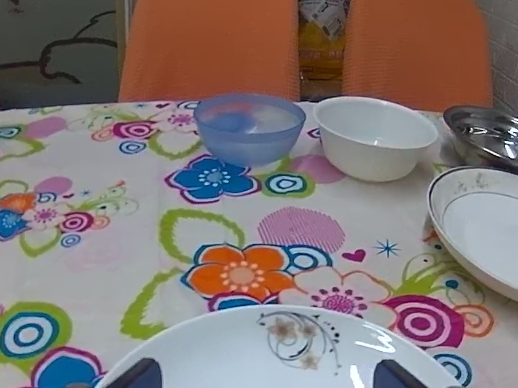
### Estimate the distance that separates the flower motif at (252, 272) and the white bowl at (354, 148). (Unit: millimetres)
The actual distance between the flower motif at (252, 272) and the white bowl at (354, 148) is close to 141 mm.

### Can you tell whether the blue plastic bowl at (242, 120) is broader than 200 mm?
No.

### How far off is the white bowl at (354, 148) from whoever took this picture (millimetres)?
The camera sees the white bowl at (354, 148) at a depth of 360 mm.

